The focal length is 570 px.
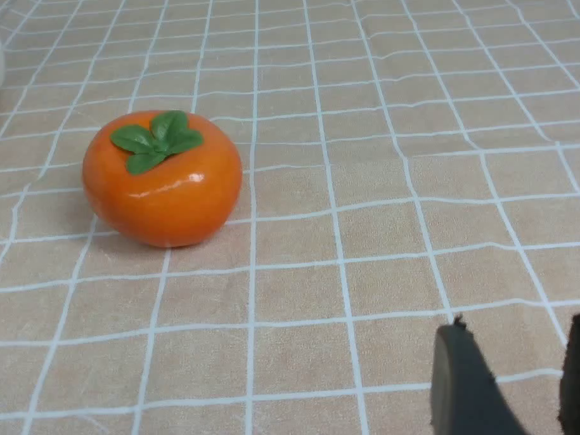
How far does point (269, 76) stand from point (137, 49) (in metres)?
0.14

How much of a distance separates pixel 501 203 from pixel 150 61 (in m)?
0.33

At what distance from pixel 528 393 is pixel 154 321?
17.3 cm

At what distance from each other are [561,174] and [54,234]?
302 mm

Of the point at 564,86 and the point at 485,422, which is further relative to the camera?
the point at 564,86

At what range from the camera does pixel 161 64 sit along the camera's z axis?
1.647ft

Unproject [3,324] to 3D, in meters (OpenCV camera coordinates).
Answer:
(-0.144, 0.054, 0.290)

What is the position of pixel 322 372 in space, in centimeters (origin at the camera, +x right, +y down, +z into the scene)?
(1.5, 6.9, 25.5)

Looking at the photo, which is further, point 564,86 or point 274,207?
point 564,86

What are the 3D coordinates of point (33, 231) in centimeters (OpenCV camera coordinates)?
(-15.3, 0.9, 34.5)

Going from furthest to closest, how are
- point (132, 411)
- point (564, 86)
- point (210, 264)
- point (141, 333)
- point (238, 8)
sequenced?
point (238, 8), point (564, 86), point (210, 264), point (141, 333), point (132, 411)

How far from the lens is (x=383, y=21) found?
0.53 metres

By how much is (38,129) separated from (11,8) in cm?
28.3

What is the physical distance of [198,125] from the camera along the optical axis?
0.32m

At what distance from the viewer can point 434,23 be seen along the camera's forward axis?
0.52 m

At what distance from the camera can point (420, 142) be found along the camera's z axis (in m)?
0.38

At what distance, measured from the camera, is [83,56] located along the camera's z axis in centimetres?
53.0

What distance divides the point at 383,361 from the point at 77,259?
179mm

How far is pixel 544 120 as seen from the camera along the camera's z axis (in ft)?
1.28

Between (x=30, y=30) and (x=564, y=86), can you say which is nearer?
(x=564, y=86)

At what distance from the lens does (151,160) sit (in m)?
0.30

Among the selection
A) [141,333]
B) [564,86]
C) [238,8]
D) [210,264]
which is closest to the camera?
[141,333]

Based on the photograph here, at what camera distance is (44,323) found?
289 mm
